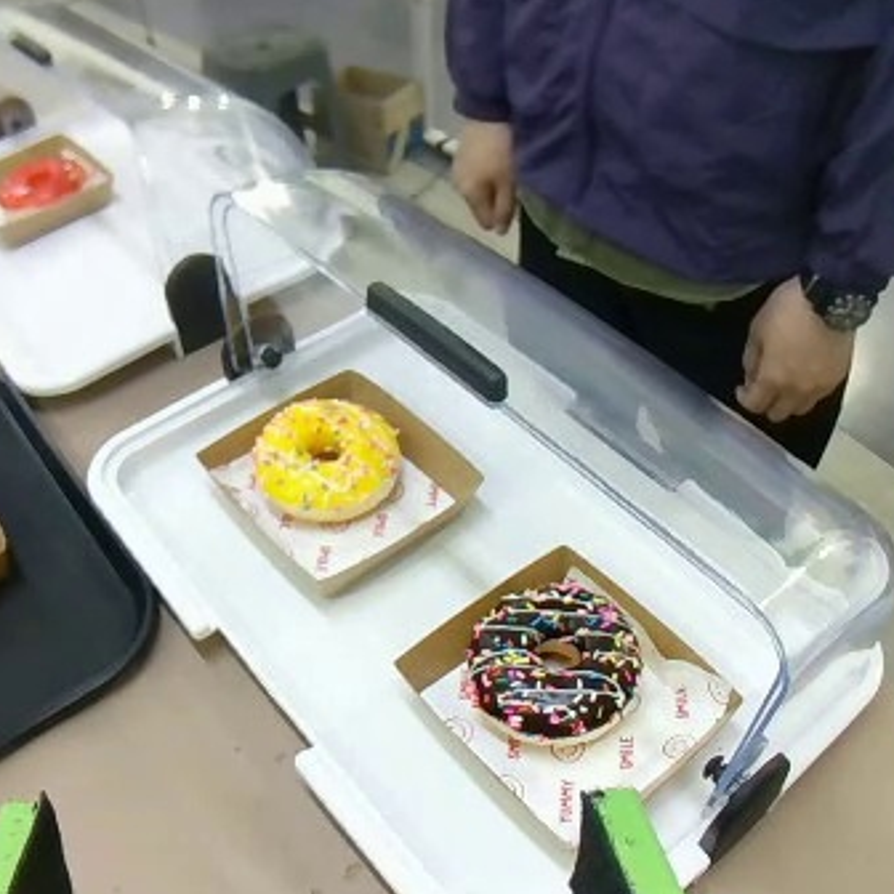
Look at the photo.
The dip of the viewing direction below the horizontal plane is 46 degrees.
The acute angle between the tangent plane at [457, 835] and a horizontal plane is 3 degrees.
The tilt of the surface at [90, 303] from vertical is 89 degrees.
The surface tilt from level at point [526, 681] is 13 degrees.
